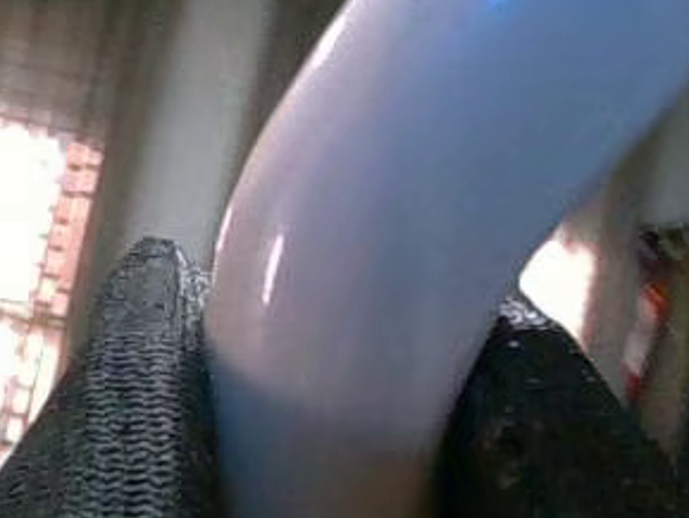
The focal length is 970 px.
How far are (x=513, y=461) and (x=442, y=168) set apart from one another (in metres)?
0.021

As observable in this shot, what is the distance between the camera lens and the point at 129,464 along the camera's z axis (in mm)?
63

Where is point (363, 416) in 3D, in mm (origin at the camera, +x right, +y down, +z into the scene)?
(1, 11, 71)

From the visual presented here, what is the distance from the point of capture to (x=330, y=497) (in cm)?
7.4

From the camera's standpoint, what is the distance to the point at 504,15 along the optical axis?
67 mm

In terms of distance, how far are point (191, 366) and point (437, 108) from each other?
0.091 feet

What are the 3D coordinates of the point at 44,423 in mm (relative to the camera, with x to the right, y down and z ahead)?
(-22, 12, 70)

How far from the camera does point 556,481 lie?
67 mm

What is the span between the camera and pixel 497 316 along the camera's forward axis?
73mm

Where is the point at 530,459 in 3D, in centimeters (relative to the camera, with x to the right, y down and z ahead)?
(1.2, 1.4, 6.9)

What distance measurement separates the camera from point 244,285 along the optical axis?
0.073m

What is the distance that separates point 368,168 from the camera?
0.069 m

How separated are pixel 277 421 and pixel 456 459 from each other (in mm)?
14

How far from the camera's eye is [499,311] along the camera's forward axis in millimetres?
74

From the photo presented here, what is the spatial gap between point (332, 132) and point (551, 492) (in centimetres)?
2.9

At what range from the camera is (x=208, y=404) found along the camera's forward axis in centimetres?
7.5
